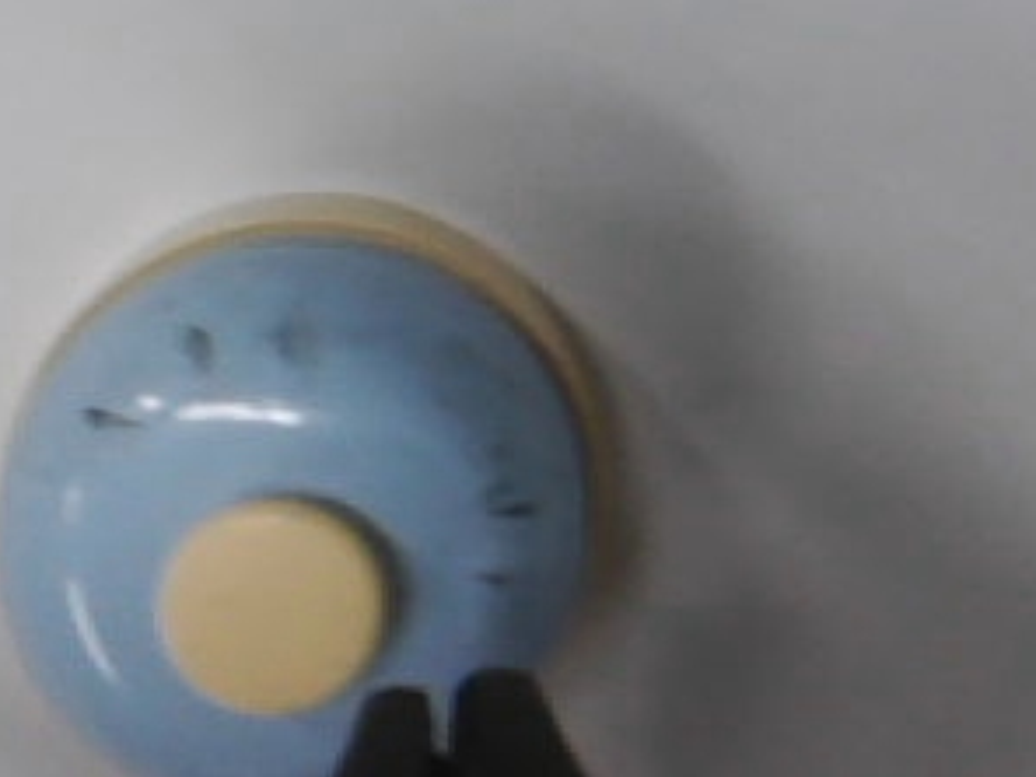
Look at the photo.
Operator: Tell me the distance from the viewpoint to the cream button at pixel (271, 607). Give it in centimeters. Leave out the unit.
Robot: 14.8
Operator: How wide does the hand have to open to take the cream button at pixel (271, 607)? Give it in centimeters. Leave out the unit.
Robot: 2.0
